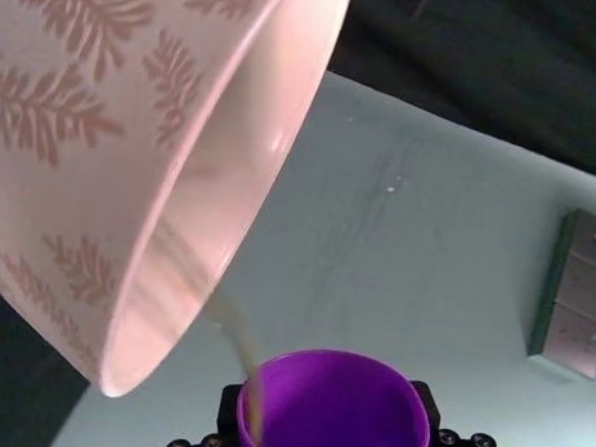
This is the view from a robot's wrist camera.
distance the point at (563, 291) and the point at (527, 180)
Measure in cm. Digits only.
20.0
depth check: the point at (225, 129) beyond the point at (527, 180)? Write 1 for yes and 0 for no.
0
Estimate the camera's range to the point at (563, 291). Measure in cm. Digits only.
77.6
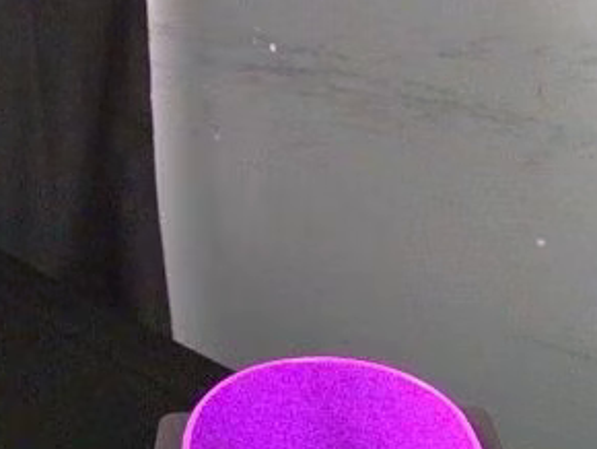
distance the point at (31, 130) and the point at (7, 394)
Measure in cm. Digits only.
46.8
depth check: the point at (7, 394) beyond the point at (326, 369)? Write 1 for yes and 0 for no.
1
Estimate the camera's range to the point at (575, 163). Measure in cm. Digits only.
66.6
